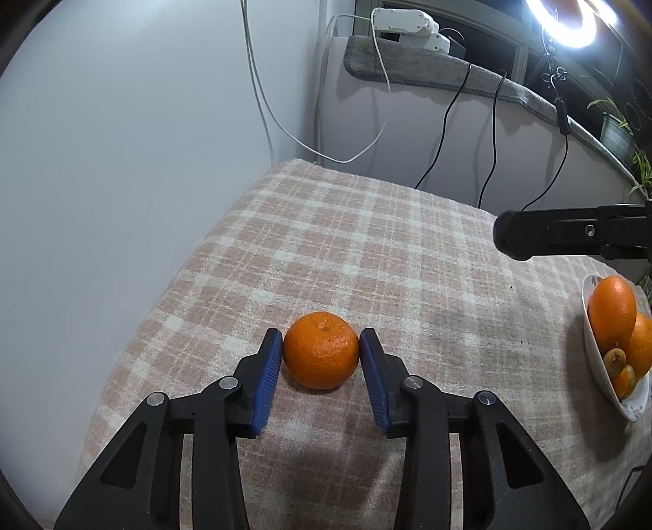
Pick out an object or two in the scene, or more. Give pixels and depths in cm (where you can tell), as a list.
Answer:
- mandarin (322,349): 10.6 cm
- white bowl (599,366)
- pink-and-cream checked cloth (408,253): 19.7 cm

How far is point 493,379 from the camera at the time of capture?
0.123 meters

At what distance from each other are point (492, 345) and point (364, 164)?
0.392m

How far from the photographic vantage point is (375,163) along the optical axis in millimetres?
432

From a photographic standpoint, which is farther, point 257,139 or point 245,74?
point 257,139

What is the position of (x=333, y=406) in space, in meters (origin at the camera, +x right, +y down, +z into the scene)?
(0.006, 0.069, 0.115)

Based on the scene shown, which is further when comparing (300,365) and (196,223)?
(196,223)

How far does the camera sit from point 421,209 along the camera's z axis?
244 millimetres

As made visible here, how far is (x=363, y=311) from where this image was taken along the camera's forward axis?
6.22 inches

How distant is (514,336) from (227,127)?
29.2 centimetres

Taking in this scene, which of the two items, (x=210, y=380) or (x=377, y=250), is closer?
(x=210, y=380)

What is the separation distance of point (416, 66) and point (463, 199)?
263mm

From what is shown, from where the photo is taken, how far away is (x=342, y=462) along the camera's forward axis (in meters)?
0.094

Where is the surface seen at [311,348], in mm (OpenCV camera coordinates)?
(-4, 34, 106)

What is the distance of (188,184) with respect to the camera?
0.162 m

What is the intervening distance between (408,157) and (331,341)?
1.342 ft

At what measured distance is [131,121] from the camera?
0.092m

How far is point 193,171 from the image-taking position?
0.163m
